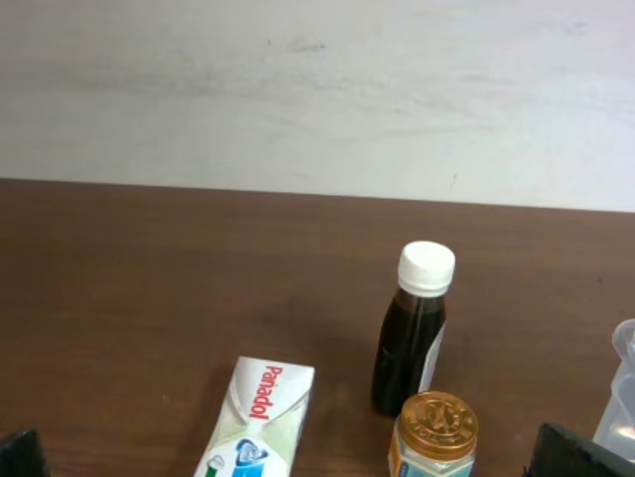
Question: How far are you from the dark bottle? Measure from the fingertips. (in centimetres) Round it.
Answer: 21 centimeters

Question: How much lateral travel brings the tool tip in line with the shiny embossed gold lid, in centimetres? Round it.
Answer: 8 centimeters right

